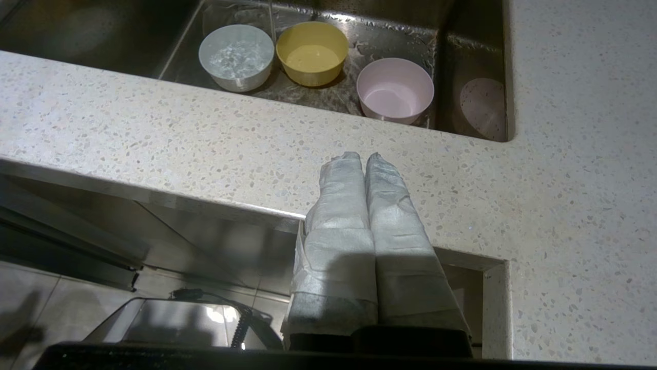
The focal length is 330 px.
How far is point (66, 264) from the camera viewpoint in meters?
0.731

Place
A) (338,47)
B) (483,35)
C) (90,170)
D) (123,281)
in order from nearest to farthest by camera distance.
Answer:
(90,170)
(483,35)
(338,47)
(123,281)

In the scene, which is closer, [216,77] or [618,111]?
[618,111]

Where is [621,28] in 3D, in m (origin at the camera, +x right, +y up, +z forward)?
(0.307, 0.167, 0.341)

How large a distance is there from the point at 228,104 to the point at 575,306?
0.988 ft

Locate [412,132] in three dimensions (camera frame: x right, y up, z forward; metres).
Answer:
(0.069, 0.046, 0.276)

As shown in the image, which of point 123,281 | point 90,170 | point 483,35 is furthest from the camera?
point 123,281

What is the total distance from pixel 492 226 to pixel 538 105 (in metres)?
0.133

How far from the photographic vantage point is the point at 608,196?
25.6 centimetres

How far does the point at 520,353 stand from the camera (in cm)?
20.7

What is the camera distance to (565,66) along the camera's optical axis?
1.036ft

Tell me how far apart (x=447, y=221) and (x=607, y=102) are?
0.204m

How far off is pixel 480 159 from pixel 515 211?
49 millimetres

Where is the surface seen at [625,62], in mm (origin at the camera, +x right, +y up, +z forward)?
(291, 122, 319)

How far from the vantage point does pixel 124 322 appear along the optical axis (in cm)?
76.2

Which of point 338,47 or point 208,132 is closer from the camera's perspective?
point 208,132

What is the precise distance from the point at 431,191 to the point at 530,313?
10.4 cm

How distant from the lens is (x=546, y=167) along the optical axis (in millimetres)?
265

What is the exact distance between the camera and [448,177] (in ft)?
0.847

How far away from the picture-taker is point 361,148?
0.878ft

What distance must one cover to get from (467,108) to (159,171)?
353 millimetres

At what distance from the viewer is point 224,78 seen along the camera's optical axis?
531 mm

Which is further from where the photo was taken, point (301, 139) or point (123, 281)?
point (123, 281)
